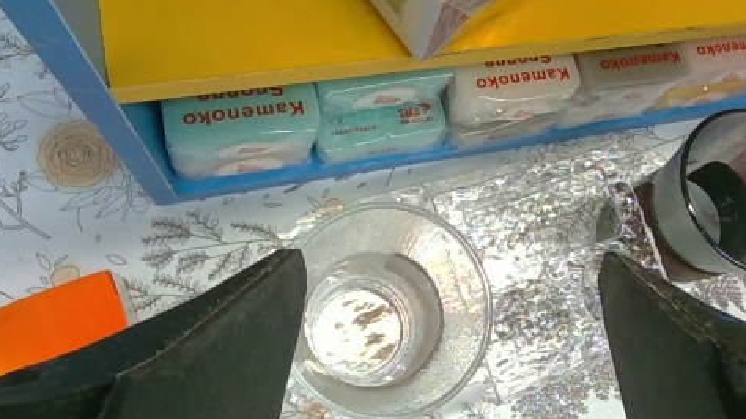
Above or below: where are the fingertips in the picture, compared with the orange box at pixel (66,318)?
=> above
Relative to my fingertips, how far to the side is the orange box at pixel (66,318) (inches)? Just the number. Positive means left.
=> 7.1
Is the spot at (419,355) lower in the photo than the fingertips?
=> yes
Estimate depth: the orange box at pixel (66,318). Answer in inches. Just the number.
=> 11.2
